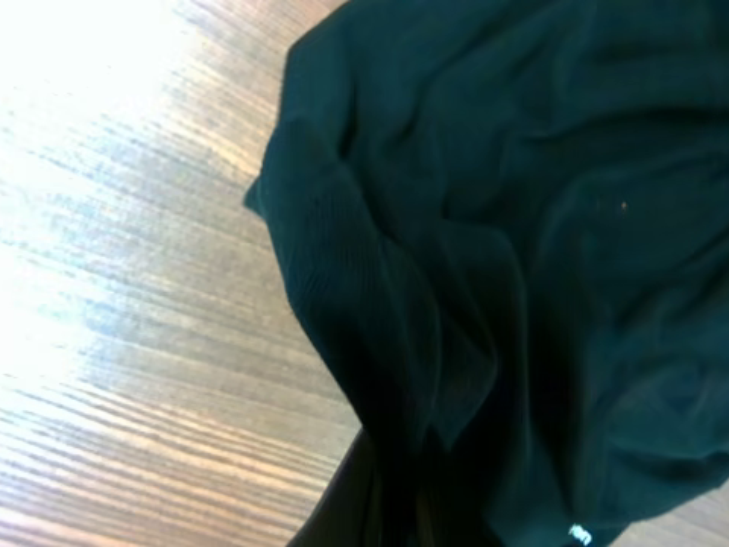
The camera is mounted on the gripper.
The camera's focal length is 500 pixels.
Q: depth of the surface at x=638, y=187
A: 26.5 centimetres.
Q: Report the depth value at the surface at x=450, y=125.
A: 23.8 centimetres.
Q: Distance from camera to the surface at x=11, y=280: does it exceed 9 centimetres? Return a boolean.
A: True
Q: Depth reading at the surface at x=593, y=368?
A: 29.2 centimetres.
